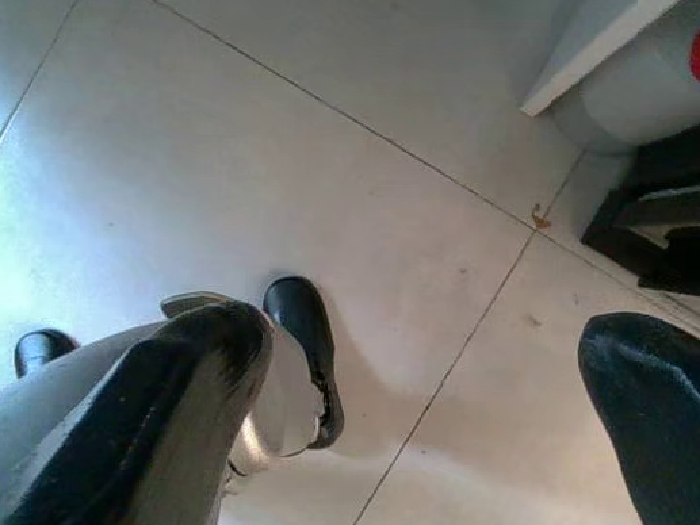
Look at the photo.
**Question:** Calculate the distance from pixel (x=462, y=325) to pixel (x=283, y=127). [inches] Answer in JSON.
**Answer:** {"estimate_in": 12.1}

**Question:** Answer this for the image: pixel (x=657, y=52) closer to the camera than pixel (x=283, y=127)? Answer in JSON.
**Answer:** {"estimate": true}

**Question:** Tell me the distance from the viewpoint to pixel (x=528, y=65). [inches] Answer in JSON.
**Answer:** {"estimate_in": 24.2}

